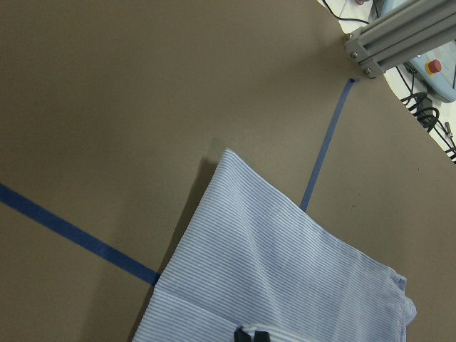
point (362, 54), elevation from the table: 0.02 m
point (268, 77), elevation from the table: 0.00 m
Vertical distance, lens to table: 0.27 m
